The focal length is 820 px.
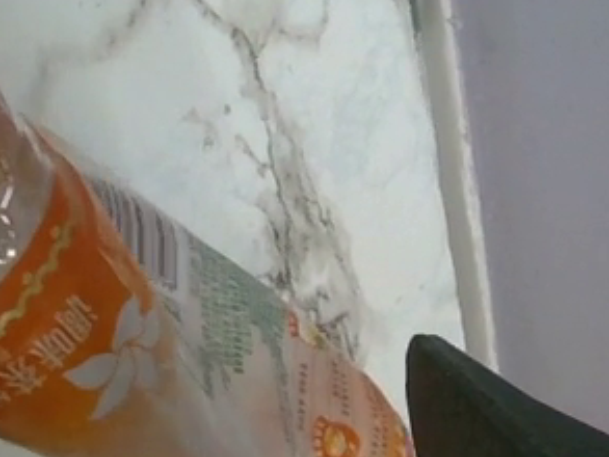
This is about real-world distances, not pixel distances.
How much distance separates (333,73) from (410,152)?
0.172 feet

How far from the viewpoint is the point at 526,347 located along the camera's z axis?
36.4 centimetres

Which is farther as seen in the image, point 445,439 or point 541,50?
point 541,50

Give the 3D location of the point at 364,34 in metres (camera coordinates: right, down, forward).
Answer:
(0.018, -0.060, 0.258)

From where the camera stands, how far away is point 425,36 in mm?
291

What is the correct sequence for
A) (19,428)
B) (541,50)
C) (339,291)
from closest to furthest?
(19,428) < (339,291) < (541,50)

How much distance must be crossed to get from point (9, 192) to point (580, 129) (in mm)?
259

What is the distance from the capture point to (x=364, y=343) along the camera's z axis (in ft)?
0.905

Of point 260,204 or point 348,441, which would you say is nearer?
point 348,441

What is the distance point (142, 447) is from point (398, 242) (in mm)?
192

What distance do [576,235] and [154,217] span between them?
0.210m

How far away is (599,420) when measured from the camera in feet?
1.178

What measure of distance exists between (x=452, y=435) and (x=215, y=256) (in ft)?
0.241

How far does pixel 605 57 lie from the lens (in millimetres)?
286

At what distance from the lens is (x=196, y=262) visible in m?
0.166

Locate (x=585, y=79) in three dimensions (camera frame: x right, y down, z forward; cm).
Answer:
(9.7, -5.2, 29.4)

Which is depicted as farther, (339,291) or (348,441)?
(339,291)

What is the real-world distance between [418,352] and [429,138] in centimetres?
17.0

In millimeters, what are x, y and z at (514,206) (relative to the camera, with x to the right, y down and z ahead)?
(83, -9, 335)

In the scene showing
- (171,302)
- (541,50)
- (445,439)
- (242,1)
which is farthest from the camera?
(541,50)

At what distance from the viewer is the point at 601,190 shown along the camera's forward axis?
0.309 metres

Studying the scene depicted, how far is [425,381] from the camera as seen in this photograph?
13.3cm

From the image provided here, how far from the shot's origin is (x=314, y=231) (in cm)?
24.8
